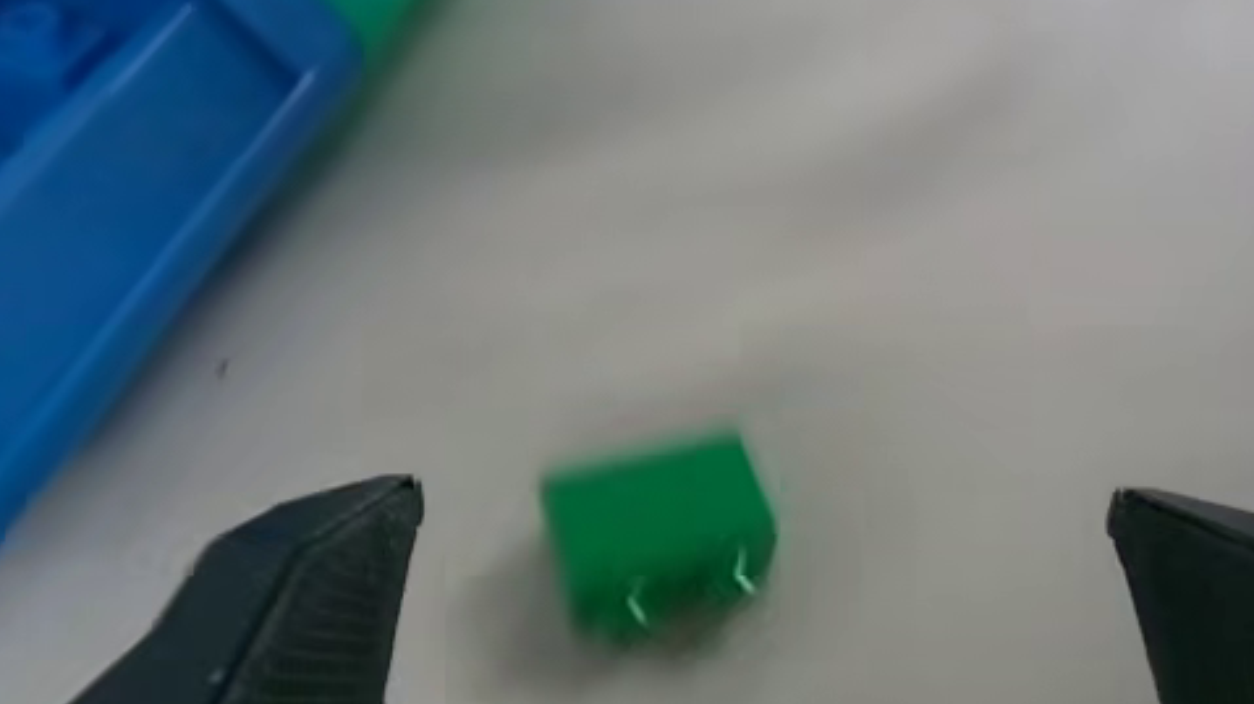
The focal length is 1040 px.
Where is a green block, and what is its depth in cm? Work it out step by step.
Pixel: (661, 527)
Edges: (557, 564), (770, 511)
Apparent size = √((770 − 557)² + (564 − 511)²) = 219 px
Real size ≈ 3.1 cm
Depth = focal length × real size ÷ apparent size = 1040 × 3.1 ÷ 219 = 14.7 cm
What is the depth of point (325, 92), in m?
0.177
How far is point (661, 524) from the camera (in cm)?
14.6
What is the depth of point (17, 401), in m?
0.138
